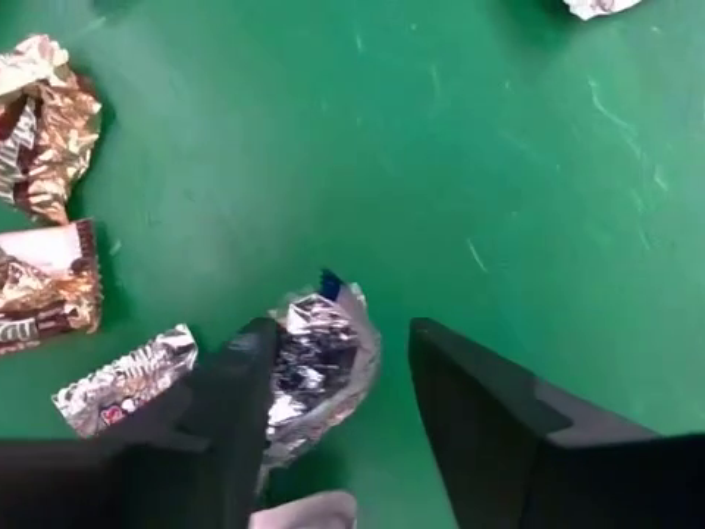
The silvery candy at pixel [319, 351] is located 10 millimetres from the end effector's fingertips.
